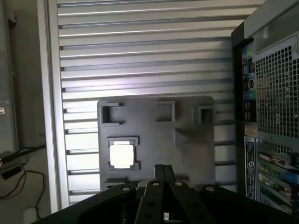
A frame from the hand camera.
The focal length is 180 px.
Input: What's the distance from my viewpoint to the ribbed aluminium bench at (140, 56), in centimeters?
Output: Approx. 34.7cm
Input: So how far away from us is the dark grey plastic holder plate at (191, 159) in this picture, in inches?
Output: Approx. 13.6in
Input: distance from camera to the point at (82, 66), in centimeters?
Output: Approx. 34.8cm
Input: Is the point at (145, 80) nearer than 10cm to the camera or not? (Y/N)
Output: N
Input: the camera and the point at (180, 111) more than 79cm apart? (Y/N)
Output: N
